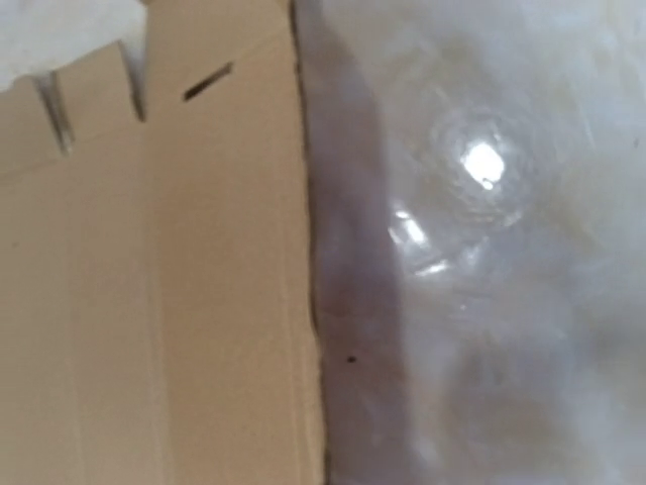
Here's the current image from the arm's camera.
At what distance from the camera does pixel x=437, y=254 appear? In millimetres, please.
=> 170 millimetres
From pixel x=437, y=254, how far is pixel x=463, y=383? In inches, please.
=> 1.7 inches
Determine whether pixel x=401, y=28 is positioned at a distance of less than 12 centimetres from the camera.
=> no
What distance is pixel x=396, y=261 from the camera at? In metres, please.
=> 0.175 metres
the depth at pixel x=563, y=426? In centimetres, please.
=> 15.4 centimetres
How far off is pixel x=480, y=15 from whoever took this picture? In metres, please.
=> 0.168 metres
